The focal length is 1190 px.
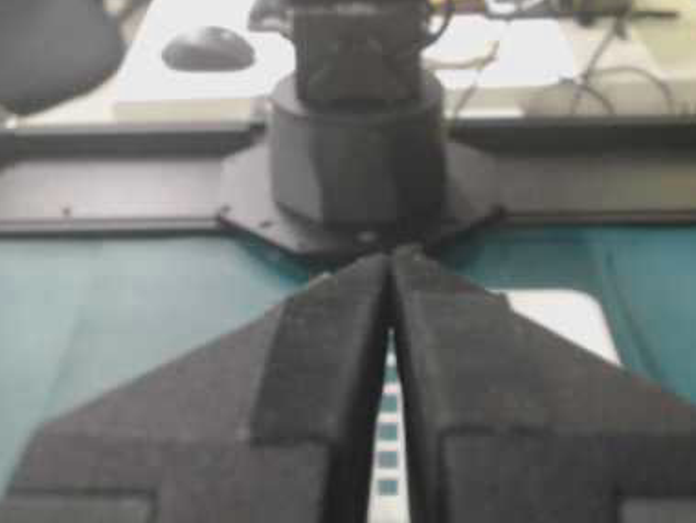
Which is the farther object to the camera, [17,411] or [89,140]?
[89,140]

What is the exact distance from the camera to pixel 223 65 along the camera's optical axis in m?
1.187

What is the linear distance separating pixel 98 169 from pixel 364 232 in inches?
9.69

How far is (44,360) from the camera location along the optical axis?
0.665 m

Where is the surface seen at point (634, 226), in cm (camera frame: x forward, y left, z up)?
(75.9, -18.4, 2.2)

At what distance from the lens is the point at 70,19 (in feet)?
5.597

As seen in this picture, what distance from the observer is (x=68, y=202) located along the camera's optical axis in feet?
2.717

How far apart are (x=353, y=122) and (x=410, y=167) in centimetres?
5.0

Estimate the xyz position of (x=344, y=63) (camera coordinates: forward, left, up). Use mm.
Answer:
(690, 2, 116)

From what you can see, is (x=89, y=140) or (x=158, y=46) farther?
(x=158, y=46)

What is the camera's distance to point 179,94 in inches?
44.38

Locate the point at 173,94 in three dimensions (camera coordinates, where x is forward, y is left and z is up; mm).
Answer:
(1127, 166, 159)

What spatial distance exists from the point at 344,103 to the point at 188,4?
0.699 meters

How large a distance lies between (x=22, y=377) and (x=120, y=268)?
0.381 ft

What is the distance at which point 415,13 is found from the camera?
674mm

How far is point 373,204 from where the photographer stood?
0.720 meters

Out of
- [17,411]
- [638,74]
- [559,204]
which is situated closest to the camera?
[17,411]

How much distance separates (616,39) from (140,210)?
0.686m

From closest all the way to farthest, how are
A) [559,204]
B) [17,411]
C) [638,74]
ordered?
1. [17,411]
2. [559,204]
3. [638,74]

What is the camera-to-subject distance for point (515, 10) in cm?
134.4

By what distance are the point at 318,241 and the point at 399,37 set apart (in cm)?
13.2

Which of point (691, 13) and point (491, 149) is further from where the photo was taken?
point (691, 13)

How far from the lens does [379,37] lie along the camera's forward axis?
0.680m
